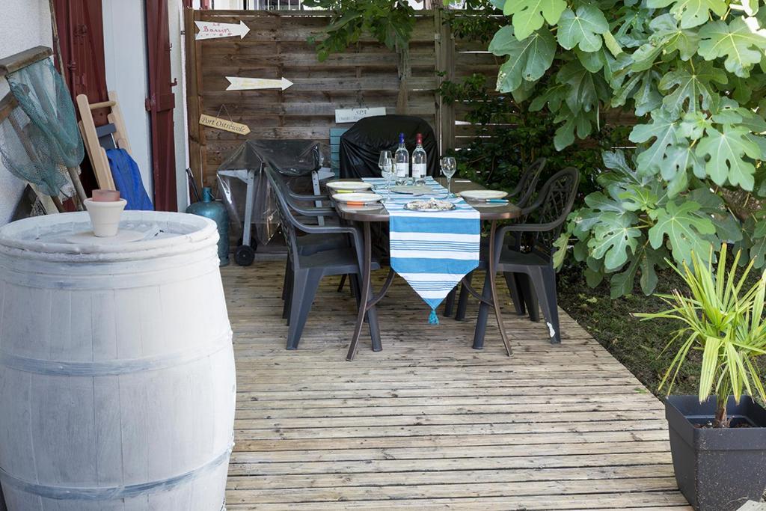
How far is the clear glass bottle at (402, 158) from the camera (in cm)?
489.5
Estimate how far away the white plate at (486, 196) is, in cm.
449.6
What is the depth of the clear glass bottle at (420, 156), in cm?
498.0
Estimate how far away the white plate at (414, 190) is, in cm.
469.1
